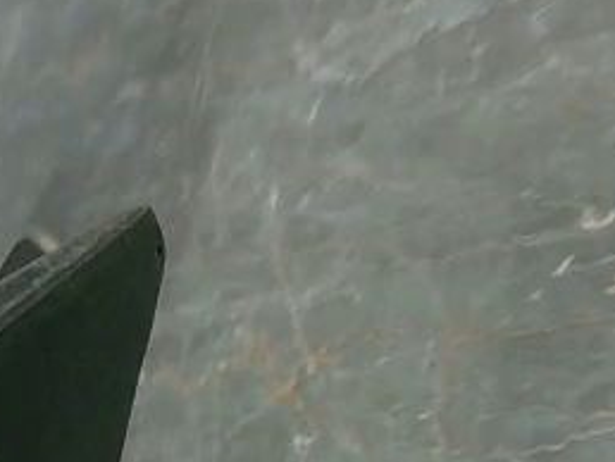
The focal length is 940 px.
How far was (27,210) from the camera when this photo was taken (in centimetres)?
50.7

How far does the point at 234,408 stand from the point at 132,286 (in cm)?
23.0

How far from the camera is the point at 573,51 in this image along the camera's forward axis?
12.65 inches

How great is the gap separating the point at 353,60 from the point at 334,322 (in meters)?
0.113

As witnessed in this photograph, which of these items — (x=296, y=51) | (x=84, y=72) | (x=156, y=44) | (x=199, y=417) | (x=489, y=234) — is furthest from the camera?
(x=84, y=72)

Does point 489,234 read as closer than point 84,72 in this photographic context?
Yes

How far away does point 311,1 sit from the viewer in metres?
0.425

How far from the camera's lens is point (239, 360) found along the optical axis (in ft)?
1.225

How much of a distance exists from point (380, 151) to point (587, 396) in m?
0.131

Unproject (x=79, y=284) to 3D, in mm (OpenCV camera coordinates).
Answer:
(-28, 6, 124)

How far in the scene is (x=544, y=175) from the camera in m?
0.312

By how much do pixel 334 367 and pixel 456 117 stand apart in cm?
10.1

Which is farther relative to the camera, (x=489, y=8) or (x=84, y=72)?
(x=84, y=72)

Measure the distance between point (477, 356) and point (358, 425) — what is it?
1.94 inches

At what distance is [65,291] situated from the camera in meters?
0.120

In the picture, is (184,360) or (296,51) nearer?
(184,360)

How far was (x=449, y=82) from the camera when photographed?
35.4cm

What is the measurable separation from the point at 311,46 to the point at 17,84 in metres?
0.229

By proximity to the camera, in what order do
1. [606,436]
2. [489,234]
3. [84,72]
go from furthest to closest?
1. [84,72]
2. [489,234]
3. [606,436]

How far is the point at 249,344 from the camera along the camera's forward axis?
14.68 inches

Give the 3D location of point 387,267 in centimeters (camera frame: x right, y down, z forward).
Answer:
(3.0, 1.3, 34.2)

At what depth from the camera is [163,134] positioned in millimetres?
457

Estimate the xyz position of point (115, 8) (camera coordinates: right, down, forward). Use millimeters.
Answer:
(-107, -125, 530)
